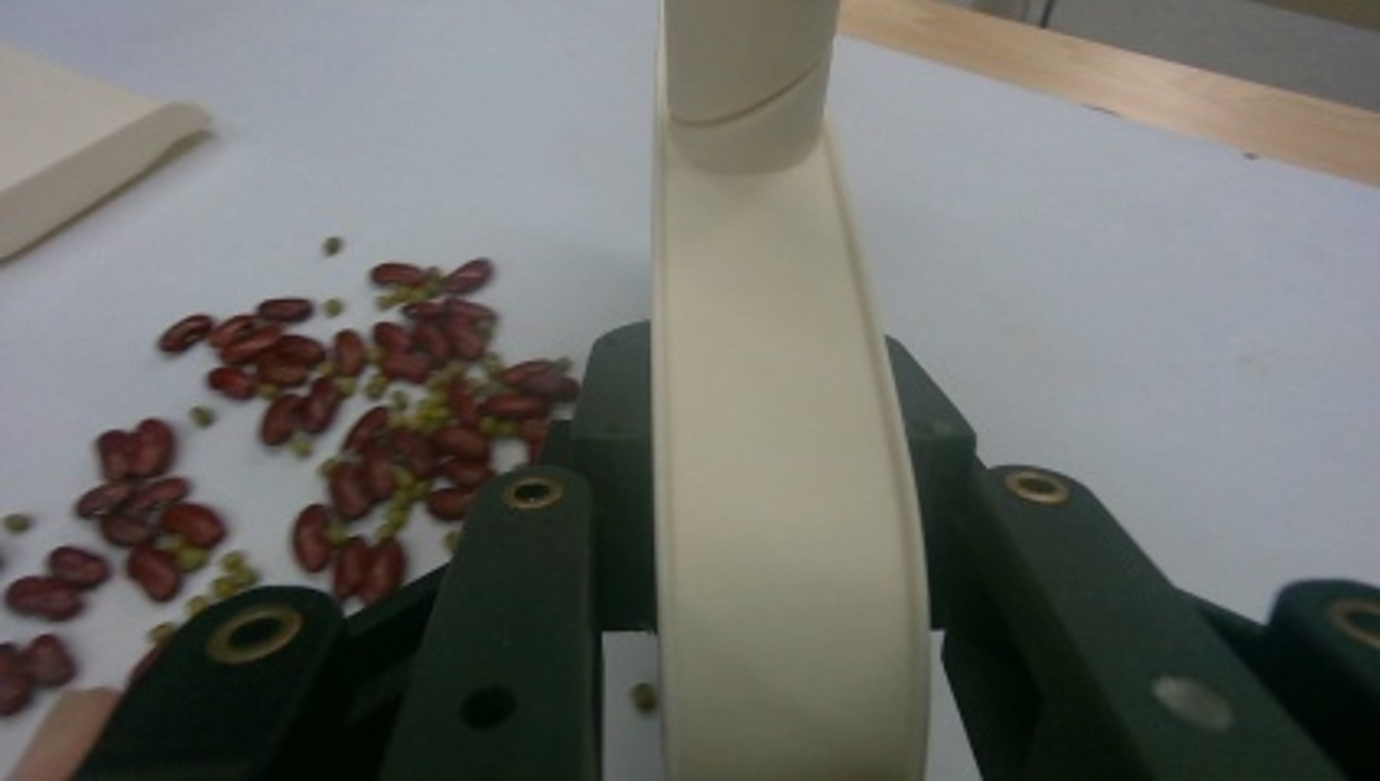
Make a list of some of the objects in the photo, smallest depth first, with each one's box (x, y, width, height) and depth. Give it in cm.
red kidney bean: [23, 635, 55, 52]; 13.8 cm
red kidney bean: [7, 576, 78, 46]; 14.5 cm
red kidney bean: [46, 547, 65, 42]; 14.9 cm
red kidney bean: [127, 543, 55, 59]; 15.0 cm
red kidney bean: [358, 537, 49, 68]; 15.1 cm
red kidney bean: [332, 537, 36, 65]; 15.1 cm
red kidney bean: [293, 504, 42, 69]; 15.3 cm
red kidney bean: [98, 514, 58, 33]; 15.5 cm
red kidney bean: [159, 501, 69, 49]; 15.7 cm
red kidney bean: [75, 478, 58, 39]; 16.0 cm
red kidney bean: [94, 430, 39, 52]; 16.8 cm
red kidney bean: [130, 417, 46, 61]; 16.8 cm
red kidney bean: [260, 394, 43, 52]; 17.3 cm
red kidney bean: [478, 394, 72, 26]; 17.5 cm
red kidney bean: [205, 364, 52, 36]; 18.2 cm
red kidney bean: [332, 329, 36, 48]; 18.7 cm
red kidney bean: [159, 312, 56, 43]; 19.3 cm
red kidney bean: [257, 296, 59, 26]; 19.7 cm
red kidney bean: [439, 257, 56, 39]; 20.6 cm
red kidney bean: [368, 260, 58, 26]; 20.6 cm

